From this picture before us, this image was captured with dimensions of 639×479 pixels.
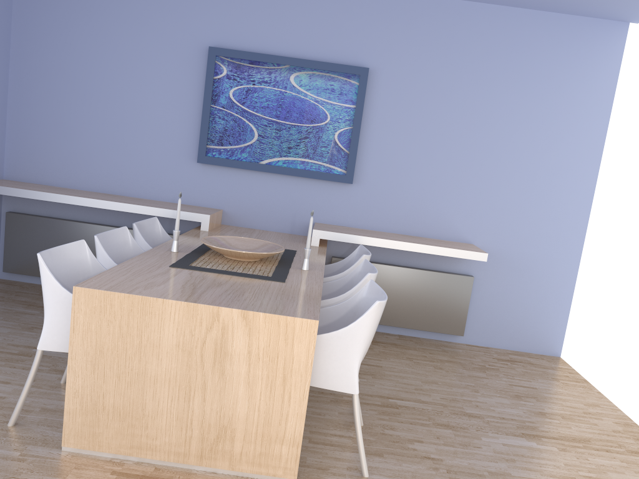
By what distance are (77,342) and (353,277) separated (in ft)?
5.47

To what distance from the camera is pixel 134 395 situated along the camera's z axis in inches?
90.3

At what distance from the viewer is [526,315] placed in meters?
4.58

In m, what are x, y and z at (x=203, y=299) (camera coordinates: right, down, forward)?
(-0.48, 0.25, 2.30)

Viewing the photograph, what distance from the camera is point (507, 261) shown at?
4520 millimetres

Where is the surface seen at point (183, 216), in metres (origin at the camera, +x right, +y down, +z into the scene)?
(-1.00, -0.17, 4.08)

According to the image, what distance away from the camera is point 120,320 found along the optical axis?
88.5 inches

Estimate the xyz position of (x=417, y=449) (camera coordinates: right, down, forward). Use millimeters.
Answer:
(487, 1047, 2760)

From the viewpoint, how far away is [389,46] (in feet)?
14.1

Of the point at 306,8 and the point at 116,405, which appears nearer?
the point at 116,405

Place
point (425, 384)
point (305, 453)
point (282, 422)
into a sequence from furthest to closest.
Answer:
point (425, 384) → point (305, 453) → point (282, 422)

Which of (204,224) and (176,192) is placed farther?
(176,192)

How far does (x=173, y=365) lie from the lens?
2.27m

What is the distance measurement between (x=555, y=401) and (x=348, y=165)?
2.24 metres

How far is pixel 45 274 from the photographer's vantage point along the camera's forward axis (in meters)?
2.40

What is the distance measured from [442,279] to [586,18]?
7.50 ft

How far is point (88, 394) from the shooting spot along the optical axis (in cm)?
230

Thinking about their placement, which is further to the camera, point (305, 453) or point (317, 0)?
point (317, 0)

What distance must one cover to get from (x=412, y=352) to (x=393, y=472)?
1.77 metres

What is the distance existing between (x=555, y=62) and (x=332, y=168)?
1914 mm

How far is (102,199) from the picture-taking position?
162 inches

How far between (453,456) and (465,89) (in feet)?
9.21

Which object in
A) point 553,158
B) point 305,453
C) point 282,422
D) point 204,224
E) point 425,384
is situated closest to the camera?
point 282,422
